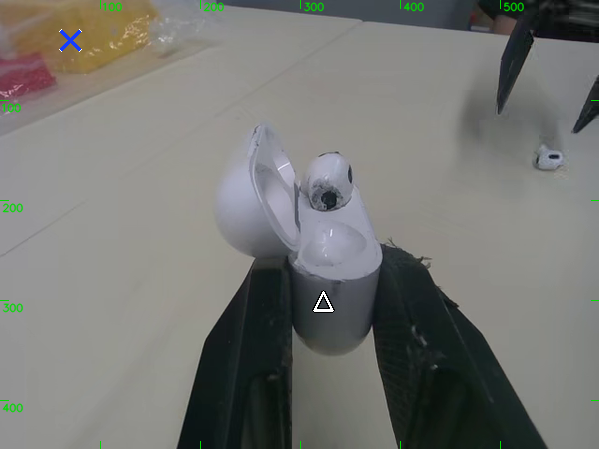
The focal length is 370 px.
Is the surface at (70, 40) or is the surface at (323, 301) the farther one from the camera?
surface at (70, 40)
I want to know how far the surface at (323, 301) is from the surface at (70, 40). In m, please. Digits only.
0.531
